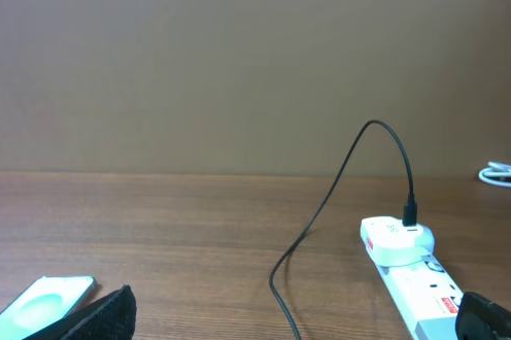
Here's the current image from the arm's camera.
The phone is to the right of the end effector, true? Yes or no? No
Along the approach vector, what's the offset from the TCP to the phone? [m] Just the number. 0.184
